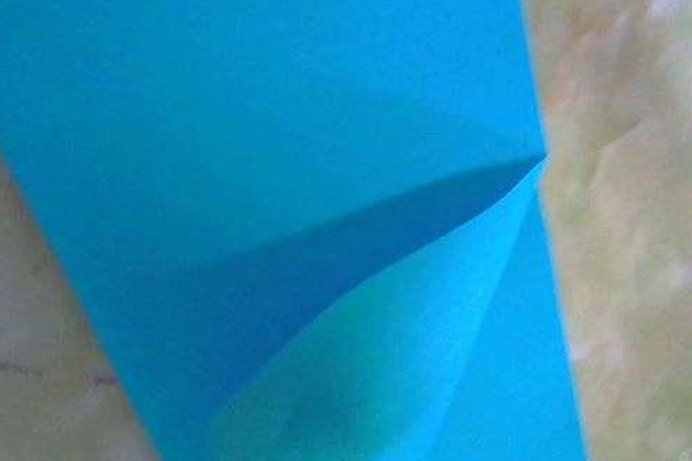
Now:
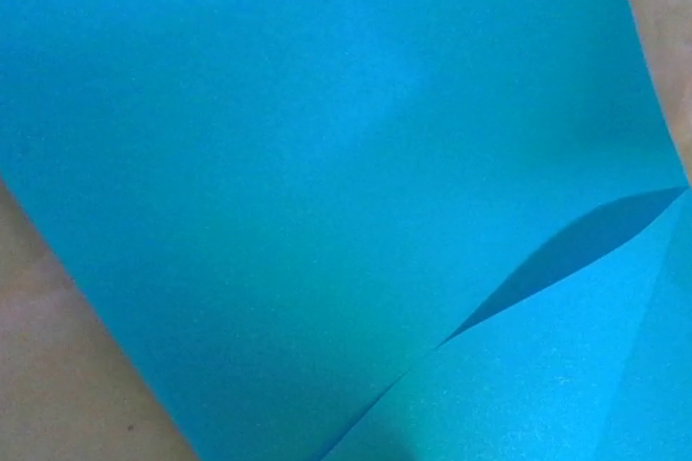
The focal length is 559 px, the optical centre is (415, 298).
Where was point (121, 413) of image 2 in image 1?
[28, 256]
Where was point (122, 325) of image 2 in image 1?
[33, 180]
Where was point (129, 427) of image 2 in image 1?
[34, 269]
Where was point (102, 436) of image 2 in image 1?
[10, 273]
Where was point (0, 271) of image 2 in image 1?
out of view
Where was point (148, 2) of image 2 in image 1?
out of view
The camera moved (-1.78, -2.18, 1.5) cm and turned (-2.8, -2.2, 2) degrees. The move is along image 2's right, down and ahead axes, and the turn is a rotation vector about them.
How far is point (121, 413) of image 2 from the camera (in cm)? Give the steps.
In image 1: (28, 256)
Lens distortion: small
Corrected for the turn = (28, 256) rotated by (2.8, 2.2, -2) degrees = (56, 243)
Parallax in y = 243 - 413 = -170 px
Pixels from centre = 243 - 298 = -55 px
Depth = (focal length * move down - pixels from centre * move ahead) / parallax = (559 * (-2.18) - (-55) * 1.5) / (-170) = (-1218.62 - (-82.5)) / (-170) = -1136.12 / (-170) = 6.7 cm
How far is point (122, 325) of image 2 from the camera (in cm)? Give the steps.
In image 1: (33, 180)
Lens distortion: small
Corrected for the turn = (33, 180) rotated by (2.8, 2.2, -2) degrees = (56, 167)
Parallax in y = 167 - 325 = -158 px
Pixels from centre = 167 - 298 = -131 px
Depth = (focal length * move down - pixels from centre * move ahead) / parallax = (559 * (-2.18) - (-131) * 1.5) / (-158) = (-1218.62 - (-196.5)) / (-158) = -1022.12 / (-158) = 6.5 cm
